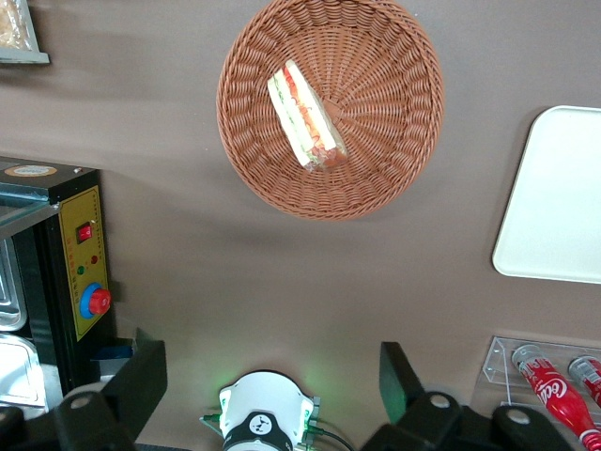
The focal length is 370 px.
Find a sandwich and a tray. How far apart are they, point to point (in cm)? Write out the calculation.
Sandwich: at (306, 116), depth ≈ 43.2 cm
Tray: at (557, 196), depth ≈ 54.9 cm
Difference across the image ≈ 39.1 cm
Depth difference = 54.9 - 43.2 = 11.7 cm
Distance = √(difference across the image² + depth difference²) = √(39.1² + 11.7²) = 40.8 cm
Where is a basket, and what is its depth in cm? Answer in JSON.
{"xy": [331, 104], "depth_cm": 50.5}
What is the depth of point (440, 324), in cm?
64.8
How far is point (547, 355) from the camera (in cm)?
65.4
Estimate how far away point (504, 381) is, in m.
0.68
